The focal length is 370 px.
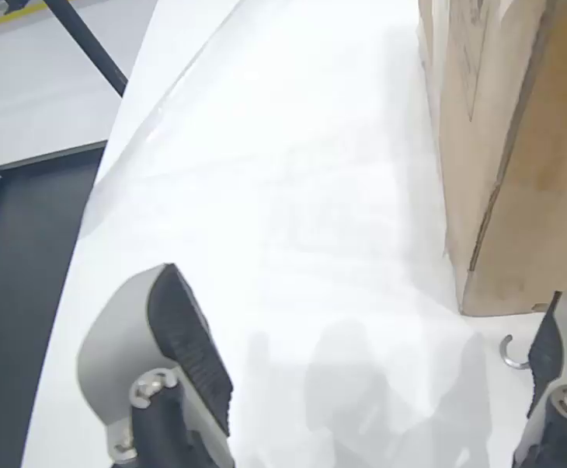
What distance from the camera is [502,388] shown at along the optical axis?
154 millimetres

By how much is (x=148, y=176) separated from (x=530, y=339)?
0.284 meters

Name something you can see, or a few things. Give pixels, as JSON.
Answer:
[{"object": "small bent metal ring", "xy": [511, 353]}]

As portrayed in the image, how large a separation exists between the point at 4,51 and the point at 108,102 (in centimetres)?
95.9

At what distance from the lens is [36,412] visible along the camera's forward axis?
0.758ft

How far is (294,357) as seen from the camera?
0.200 m

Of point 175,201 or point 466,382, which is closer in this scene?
point 466,382

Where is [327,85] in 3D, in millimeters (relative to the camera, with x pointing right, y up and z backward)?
(35, 117, -305)

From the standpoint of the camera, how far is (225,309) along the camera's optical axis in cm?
22.9

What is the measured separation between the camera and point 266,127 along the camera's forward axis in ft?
0.990

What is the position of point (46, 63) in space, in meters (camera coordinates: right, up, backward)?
(-1.046, 0.754, -1.936)

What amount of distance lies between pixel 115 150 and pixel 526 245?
320 millimetres

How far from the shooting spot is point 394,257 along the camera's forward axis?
21.0 cm

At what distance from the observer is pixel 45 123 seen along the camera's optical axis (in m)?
1.665

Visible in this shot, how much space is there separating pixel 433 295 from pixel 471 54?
12.3 cm

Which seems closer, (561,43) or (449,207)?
(561,43)

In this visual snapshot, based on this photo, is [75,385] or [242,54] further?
[242,54]

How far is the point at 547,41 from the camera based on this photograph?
0.058 m
